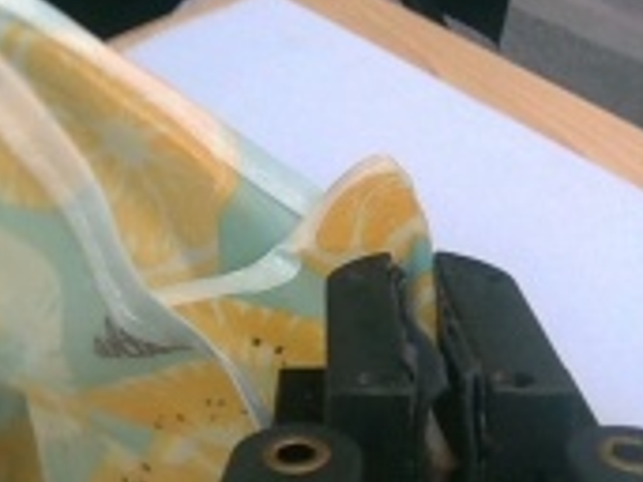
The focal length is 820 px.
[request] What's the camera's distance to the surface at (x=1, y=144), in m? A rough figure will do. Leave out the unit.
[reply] 0.12
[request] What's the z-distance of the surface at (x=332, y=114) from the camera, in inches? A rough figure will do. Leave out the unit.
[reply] 15
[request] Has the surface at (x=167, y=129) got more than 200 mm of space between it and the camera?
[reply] no
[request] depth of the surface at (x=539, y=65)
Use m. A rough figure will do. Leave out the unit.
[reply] 1.58
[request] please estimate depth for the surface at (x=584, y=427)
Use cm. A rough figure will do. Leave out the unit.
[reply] 8
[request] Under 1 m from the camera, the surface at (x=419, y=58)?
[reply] yes
